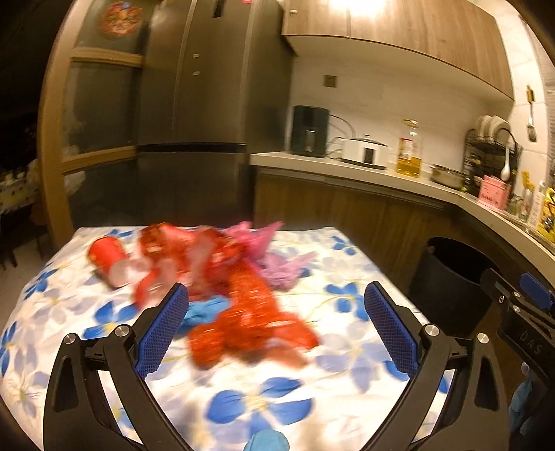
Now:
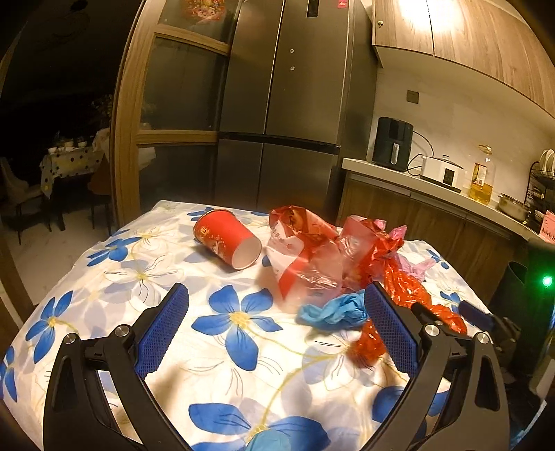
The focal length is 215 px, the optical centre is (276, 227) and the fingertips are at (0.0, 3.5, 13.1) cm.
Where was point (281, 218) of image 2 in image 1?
[141, 239]
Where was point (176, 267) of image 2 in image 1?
[77, 291]
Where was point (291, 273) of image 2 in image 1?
[143, 287]
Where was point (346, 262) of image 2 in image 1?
[194, 272]
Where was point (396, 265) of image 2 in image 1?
[250, 268]
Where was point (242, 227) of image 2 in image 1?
[118, 249]
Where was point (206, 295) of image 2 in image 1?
[94, 311]
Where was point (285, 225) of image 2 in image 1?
[144, 244]
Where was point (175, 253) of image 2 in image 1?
[78, 279]
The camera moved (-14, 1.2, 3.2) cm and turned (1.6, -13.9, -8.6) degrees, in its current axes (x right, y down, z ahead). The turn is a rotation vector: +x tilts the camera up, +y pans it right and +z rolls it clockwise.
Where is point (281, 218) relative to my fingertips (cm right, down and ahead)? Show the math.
Match in image 1: (141, 239)
Lens distortion: too large to triangulate
Depth by eye ≈ 29.4 cm
Right of the camera = (x - centre x) * depth / focal length = (281 - 276) * 29.4 / 215 = 0.7 cm
Down from the camera = (y - centre y) * depth / focal length = (218 - 227) * 29.4 / 215 = -1.2 cm
Offset = (right, down, depth) - fingertips = (0.7, -1.2, 29.4) - (0.0, 3.5, 13.1) = (0.7, -4.7, 16.3) cm
Would closing now pinch that exact spot? no
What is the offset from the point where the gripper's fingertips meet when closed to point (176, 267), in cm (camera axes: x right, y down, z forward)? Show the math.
Match in image 1: (77, 291)
Lens distortion: too large to triangulate
Depth by eye ≈ 26.5 cm
Right of the camera ≈ -13.5 cm
Down from the camera ≈ 5.5 cm
Offset = (right, down, depth) - fingertips = (-13.5, 5.5, 26.5) - (0.0, 3.5, 13.1) = (-13.5, 2.0, 13.4) cm
Would closing now pinch that exact spot? no
